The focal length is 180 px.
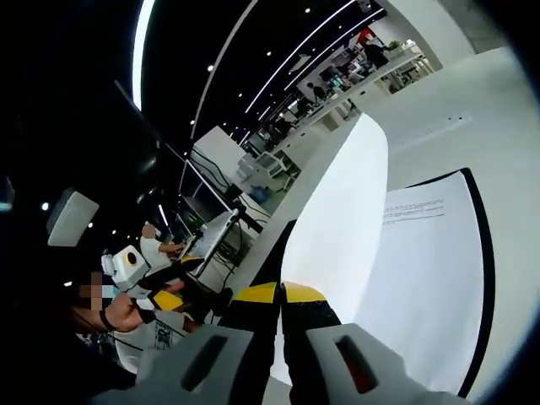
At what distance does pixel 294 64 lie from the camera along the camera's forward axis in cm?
438.4

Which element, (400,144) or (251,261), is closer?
(400,144)

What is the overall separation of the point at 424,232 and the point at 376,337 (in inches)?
5.36

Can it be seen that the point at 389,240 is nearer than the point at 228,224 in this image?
Yes

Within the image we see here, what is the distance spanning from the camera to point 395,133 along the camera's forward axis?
0.395 meters

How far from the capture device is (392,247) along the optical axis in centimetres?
19.2

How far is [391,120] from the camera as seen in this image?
0.464 m

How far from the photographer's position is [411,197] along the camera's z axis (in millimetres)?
217

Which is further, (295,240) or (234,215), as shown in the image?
(234,215)

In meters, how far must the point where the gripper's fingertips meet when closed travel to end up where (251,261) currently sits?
0.441

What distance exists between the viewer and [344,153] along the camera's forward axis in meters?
0.161

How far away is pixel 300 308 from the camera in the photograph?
78mm

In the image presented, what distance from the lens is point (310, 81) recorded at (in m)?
4.443

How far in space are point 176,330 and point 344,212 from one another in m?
0.865

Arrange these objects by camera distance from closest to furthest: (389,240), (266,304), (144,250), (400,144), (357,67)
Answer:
(266,304) → (389,240) → (400,144) → (144,250) → (357,67)

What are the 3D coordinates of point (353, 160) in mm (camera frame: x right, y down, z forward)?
(75, -45, 160)

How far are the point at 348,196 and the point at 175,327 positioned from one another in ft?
2.896

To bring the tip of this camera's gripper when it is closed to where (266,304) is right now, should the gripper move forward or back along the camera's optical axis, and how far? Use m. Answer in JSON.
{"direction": "back", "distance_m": 0.043}

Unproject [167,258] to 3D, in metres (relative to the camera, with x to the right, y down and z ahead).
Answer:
(-1.319, 0.628, 1.787)

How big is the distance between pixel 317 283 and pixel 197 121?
440.7cm

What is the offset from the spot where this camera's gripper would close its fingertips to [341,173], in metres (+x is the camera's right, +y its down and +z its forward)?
(0.055, -0.092, 0.029)

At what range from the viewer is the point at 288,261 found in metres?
0.120

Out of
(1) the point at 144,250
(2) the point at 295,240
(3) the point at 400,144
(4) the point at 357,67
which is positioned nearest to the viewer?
(2) the point at 295,240

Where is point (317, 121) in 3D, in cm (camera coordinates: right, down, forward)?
(63.9, -133.4, 254.2)

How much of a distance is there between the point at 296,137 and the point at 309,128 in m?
0.302

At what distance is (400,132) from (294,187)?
488mm

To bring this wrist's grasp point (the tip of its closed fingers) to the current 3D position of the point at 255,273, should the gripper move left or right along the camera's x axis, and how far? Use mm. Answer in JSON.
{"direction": "left", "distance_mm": 64}
